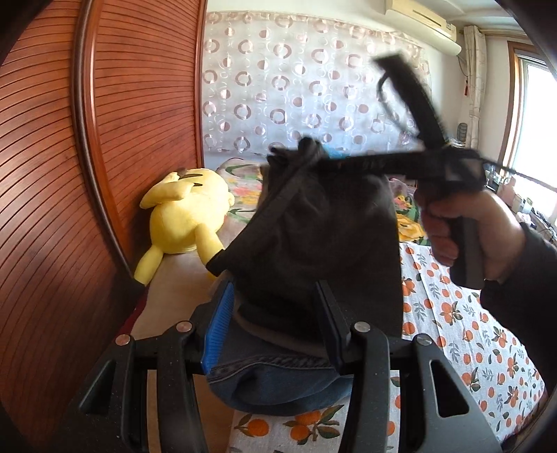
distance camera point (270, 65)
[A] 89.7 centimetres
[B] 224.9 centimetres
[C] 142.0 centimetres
[C] 142.0 centimetres
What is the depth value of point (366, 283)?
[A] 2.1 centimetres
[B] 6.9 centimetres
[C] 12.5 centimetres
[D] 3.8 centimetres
[C] 12.5 centimetres
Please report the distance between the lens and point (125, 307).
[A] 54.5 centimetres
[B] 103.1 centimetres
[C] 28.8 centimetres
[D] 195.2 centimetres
[A] 54.5 centimetres
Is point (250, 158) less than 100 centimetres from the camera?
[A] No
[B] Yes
[A] No
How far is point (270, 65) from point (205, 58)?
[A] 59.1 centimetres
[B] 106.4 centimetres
[A] 59.1 centimetres
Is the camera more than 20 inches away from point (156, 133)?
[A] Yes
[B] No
[A] Yes
